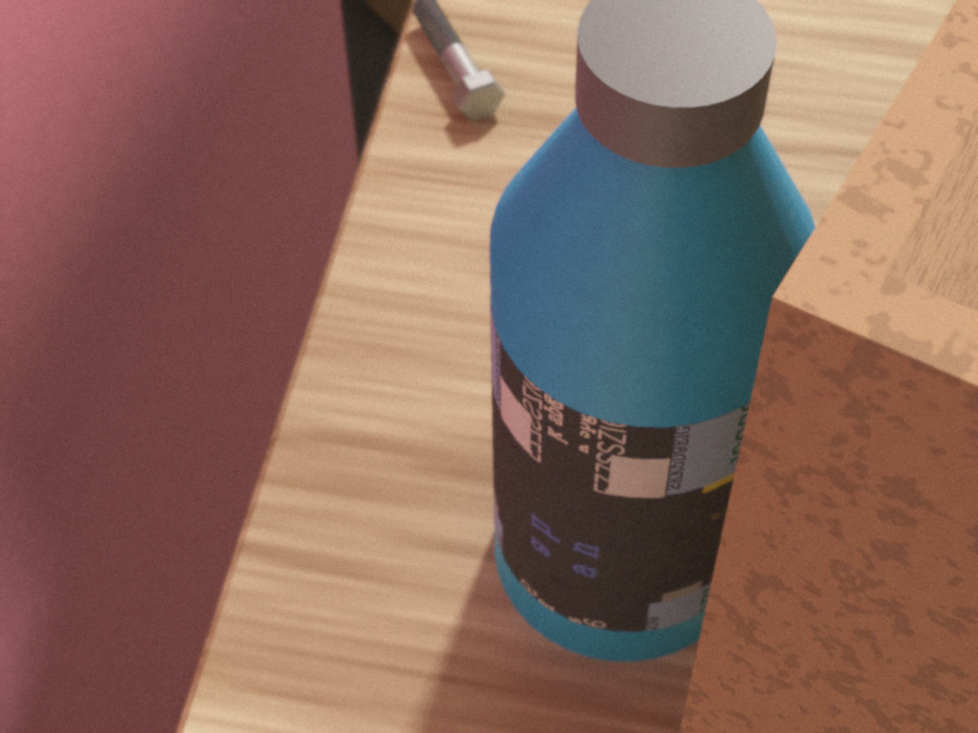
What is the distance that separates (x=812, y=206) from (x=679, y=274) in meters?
0.185

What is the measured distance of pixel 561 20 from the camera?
0.475m

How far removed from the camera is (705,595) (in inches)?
13.41

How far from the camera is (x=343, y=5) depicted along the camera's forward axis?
1.385 metres

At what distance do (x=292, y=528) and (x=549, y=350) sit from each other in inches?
4.91

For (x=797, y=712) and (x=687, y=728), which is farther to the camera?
(x=687, y=728)

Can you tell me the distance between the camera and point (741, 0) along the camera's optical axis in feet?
0.817

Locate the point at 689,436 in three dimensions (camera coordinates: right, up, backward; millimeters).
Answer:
(35, -12, -283)

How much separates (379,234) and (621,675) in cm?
13.9

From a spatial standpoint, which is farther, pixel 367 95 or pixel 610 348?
pixel 367 95

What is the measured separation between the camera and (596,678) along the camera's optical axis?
355 millimetres

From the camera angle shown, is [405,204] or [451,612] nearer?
[451,612]

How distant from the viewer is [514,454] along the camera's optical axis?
312mm

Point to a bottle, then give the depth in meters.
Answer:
(636, 323), 0.263 meters

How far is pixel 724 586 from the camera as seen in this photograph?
17.9 cm

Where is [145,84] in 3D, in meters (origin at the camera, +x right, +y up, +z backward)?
(-0.095, 0.078, -0.448)

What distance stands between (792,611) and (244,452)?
0.452 m

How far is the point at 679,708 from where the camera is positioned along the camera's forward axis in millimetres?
350
